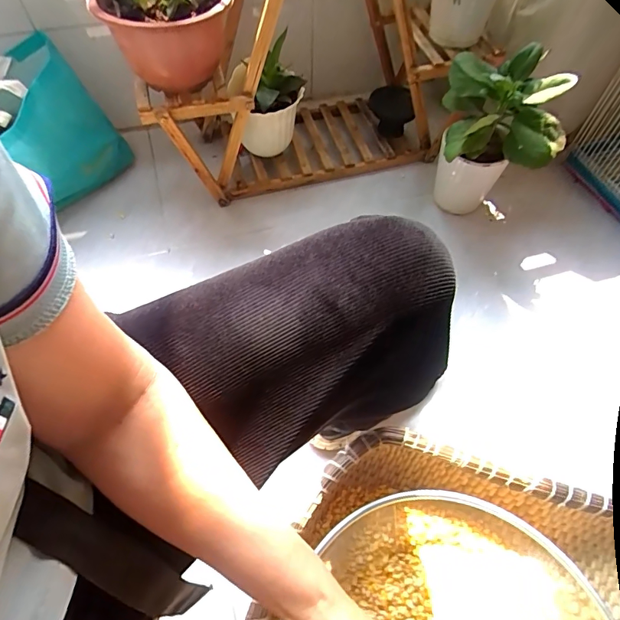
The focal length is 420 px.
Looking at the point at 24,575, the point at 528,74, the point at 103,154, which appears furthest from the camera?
the point at 103,154

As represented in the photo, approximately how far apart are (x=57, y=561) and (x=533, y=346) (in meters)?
0.839

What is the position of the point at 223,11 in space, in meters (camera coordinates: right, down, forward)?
(-0.141, -0.485, 0.691)

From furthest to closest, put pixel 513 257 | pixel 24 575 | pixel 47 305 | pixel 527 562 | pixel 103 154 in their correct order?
pixel 103 154, pixel 513 257, pixel 527 562, pixel 24 575, pixel 47 305

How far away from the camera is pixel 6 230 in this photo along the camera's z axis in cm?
17.0

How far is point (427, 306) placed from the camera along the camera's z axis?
0.983 feet

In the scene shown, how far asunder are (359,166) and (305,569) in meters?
0.900

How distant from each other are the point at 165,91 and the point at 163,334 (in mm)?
656

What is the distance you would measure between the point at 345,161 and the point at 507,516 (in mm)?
811

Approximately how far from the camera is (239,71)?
877 mm

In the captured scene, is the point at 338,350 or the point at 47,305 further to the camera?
the point at 338,350

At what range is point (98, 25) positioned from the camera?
1055mm

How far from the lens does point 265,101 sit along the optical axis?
34.32 inches

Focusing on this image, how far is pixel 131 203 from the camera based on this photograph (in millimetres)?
1011

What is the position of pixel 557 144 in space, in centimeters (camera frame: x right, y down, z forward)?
(43.0, -28.8, 73.7)

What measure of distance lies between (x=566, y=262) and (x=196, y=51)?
2.706ft

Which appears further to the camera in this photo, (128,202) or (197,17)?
(128,202)

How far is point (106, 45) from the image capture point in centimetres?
98.3

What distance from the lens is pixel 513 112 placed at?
79.3 centimetres

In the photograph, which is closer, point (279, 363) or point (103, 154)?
point (279, 363)

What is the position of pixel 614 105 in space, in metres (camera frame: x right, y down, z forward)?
(0.660, -0.444, 0.920)

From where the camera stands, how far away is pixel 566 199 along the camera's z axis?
95.3 centimetres

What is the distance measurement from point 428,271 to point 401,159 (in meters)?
0.806
